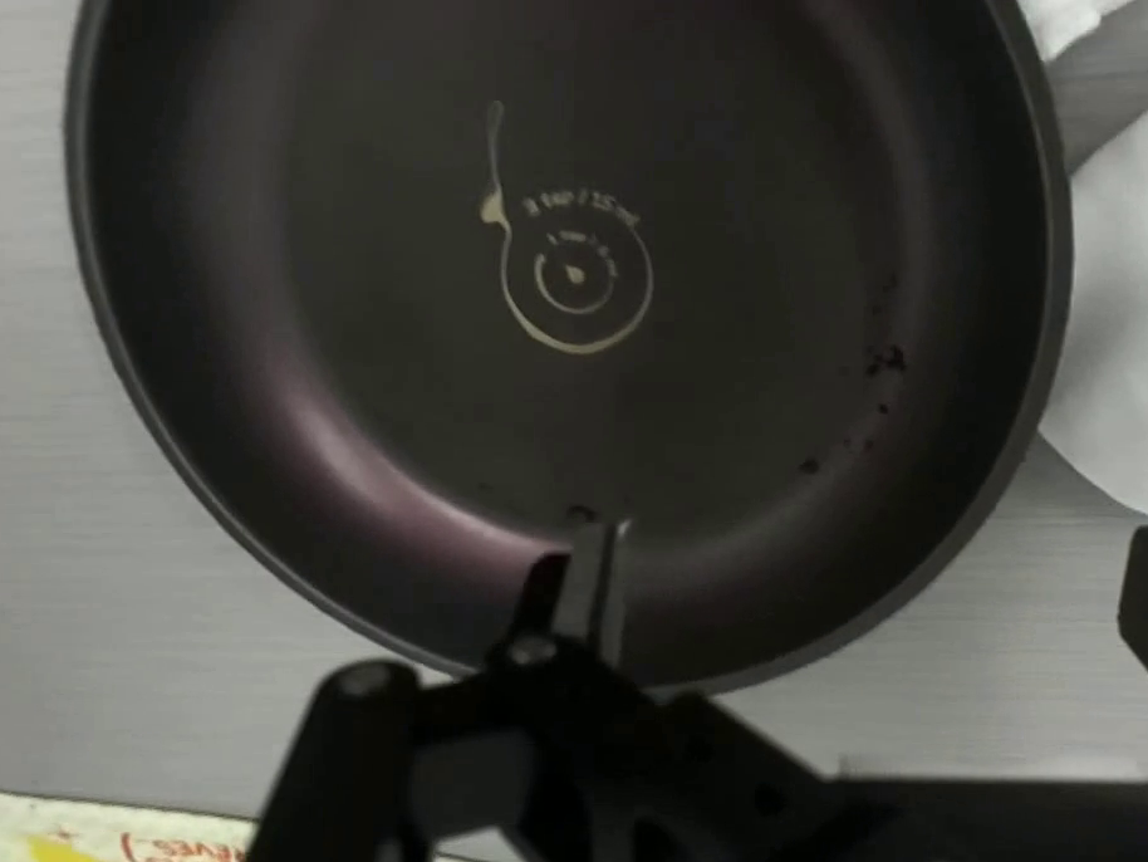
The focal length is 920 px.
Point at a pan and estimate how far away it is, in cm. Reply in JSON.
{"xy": [552, 265], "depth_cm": 34.1}
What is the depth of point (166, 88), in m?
0.32
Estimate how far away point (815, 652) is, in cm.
32.0
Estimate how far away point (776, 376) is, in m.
0.35
